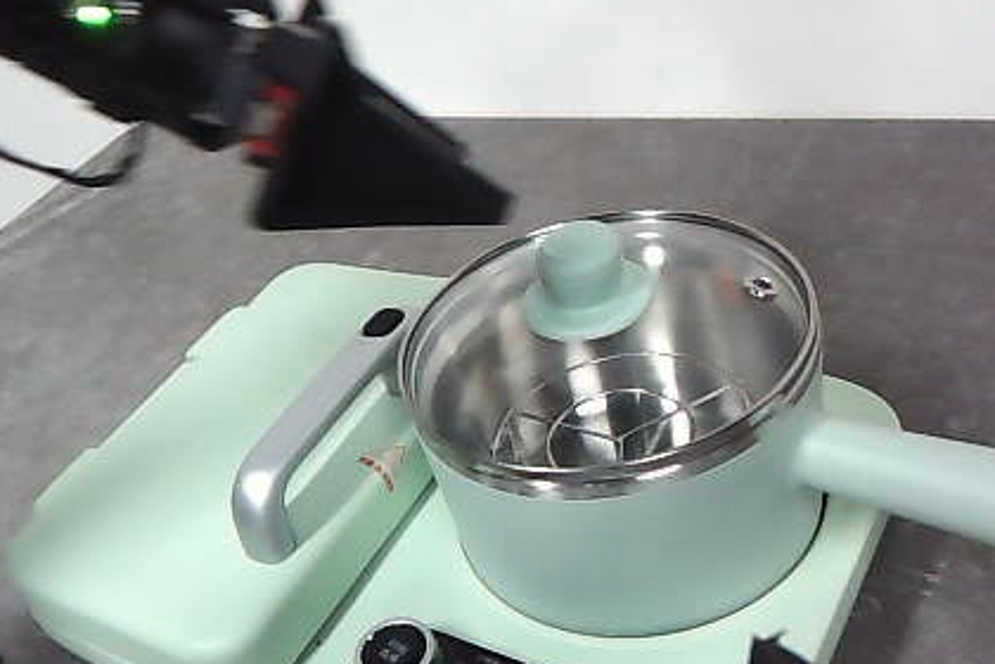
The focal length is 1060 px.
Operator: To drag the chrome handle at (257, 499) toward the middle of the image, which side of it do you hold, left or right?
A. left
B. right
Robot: B. right
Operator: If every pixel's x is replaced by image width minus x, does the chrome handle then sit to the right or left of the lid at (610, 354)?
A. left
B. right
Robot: B. right
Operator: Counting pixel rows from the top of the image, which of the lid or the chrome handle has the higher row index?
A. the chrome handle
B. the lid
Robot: A. the chrome handle
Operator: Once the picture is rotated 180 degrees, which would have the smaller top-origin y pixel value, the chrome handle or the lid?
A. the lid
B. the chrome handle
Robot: B. the chrome handle
